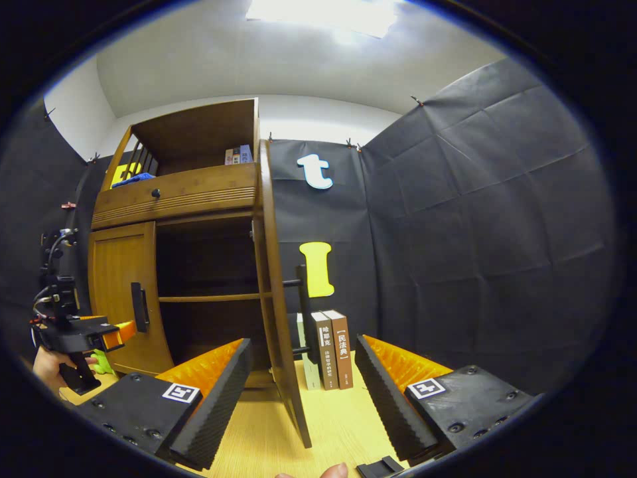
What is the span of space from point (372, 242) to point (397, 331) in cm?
58.5

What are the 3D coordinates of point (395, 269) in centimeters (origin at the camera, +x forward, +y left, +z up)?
(103.4, -39.6, -17.2)

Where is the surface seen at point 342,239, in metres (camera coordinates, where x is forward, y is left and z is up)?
(1.180, -0.136, -0.002)

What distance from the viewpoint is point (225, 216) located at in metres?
0.49

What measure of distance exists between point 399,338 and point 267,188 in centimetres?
105.0

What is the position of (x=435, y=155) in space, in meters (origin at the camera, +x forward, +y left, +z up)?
(0.803, -0.546, 0.435)

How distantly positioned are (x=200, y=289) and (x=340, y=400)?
2.201 feet

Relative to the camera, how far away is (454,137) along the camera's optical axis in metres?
0.69

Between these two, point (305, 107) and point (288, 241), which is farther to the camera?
point (305, 107)

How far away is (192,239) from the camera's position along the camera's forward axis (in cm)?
68.5

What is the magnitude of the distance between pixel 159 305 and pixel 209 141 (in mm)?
864

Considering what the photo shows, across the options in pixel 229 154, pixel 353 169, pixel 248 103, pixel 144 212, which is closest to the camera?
pixel 144 212

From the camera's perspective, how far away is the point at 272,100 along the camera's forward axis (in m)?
1.73

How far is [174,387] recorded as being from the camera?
5.5 centimetres

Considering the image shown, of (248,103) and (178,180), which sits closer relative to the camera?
(178,180)

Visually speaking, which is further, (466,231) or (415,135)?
(415,135)

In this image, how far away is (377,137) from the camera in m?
1.22

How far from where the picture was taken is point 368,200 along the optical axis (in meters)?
1.29

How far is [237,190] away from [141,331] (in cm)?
48.3

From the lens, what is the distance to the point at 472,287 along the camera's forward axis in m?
0.63

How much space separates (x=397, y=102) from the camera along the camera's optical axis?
2.10 metres

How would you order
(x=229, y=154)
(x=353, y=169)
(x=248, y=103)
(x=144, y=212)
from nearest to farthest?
(x=144, y=212) → (x=248, y=103) → (x=229, y=154) → (x=353, y=169)

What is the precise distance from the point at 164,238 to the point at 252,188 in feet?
1.27
